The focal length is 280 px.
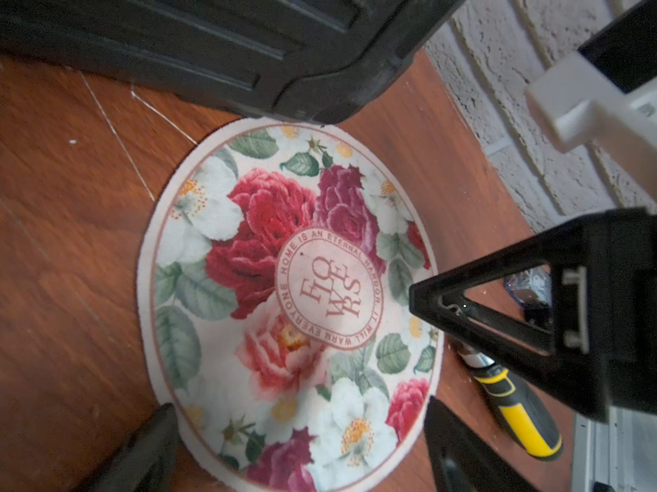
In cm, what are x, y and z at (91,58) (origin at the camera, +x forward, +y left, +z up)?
(8.9, 8.2, 6.1)

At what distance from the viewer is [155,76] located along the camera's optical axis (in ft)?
0.336

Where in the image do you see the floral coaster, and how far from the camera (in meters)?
(256, 222), 0.130 meters

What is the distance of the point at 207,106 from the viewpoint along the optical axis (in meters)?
0.127

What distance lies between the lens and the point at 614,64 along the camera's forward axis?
0.127 m

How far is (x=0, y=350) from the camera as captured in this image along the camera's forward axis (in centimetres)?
7.1

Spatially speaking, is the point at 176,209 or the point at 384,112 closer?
the point at 176,209

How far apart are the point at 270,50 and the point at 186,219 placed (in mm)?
71

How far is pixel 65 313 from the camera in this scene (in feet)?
0.266

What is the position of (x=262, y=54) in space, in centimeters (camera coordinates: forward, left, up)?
(10.7, 2.6, 7.0)

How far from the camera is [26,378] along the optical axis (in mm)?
73

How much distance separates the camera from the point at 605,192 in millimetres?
360

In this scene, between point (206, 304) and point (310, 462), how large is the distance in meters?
0.078

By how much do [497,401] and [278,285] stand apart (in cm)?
16.2

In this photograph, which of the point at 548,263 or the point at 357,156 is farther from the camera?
the point at 357,156

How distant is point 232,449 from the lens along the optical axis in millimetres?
101

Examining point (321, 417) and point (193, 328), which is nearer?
point (193, 328)
